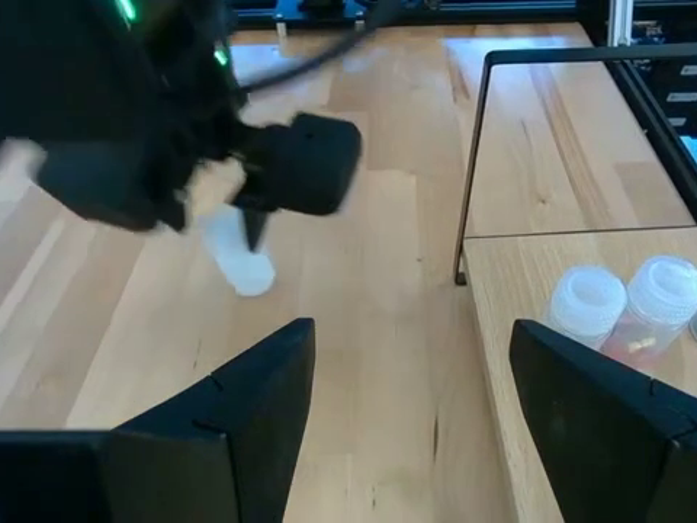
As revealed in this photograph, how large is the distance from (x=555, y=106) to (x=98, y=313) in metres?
0.492

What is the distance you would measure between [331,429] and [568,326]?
0.158 metres

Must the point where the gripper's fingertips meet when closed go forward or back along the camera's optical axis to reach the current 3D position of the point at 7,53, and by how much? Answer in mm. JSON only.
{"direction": "forward", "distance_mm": 26}

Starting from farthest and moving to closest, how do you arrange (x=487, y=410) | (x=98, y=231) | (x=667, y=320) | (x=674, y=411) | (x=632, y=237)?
(x=98, y=231) → (x=632, y=237) → (x=487, y=410) → (x=667, y=320) → (x=674, y=411)

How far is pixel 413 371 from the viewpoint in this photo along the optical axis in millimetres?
319

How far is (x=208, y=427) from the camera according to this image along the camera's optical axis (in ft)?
0.203

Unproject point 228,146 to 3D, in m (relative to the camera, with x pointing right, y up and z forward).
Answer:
(-0.064, 0.062, 0.254)

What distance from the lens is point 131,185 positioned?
0.200 metres

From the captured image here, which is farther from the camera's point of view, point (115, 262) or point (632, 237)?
point (115, 262)

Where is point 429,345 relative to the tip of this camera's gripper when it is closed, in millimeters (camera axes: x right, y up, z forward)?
(42, -39, 223)

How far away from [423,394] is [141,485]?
0.282 m

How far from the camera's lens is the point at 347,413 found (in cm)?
30.4

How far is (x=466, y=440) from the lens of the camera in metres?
0.287

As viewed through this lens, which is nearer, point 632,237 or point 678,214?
point 632,237

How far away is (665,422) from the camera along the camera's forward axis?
0.195ft

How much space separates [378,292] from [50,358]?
0.802 ft

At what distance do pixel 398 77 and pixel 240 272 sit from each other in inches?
13.51

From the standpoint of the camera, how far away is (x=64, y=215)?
0.445 meters

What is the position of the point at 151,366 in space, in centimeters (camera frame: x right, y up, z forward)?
(-13.9, -7.5, 33.7)

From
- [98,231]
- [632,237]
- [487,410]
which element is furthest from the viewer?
[98,231]

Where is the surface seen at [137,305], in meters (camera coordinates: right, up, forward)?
(-0.164, -0.035, 0.372)

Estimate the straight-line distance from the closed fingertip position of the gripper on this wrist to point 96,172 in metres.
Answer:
0.166

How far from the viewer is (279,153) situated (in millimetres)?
244

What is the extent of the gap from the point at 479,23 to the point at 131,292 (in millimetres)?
567

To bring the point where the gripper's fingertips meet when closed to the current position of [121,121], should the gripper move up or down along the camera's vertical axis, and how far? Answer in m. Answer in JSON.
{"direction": "up", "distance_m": 0.065}

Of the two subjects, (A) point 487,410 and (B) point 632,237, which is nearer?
(A) point 487,410

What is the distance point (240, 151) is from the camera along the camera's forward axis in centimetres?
25.6
